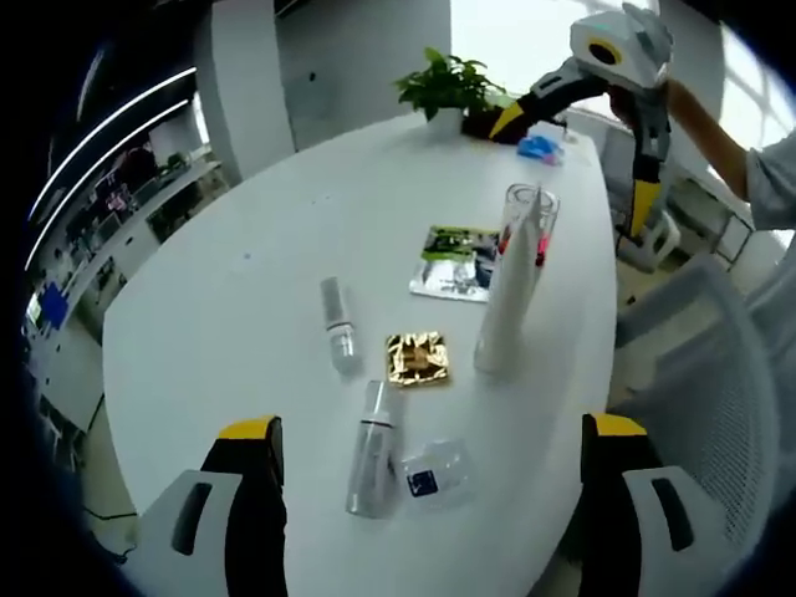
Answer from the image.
1. To touch the gold foil packet located at (416, 355), would the camera have to travel farther than the potted plant is from it?
No
2. A helper must lay a rope straight from the camera to one object. Which requires the longest rope, the gold foil packet located at (416, 355) or the potted plant?
The potted plant
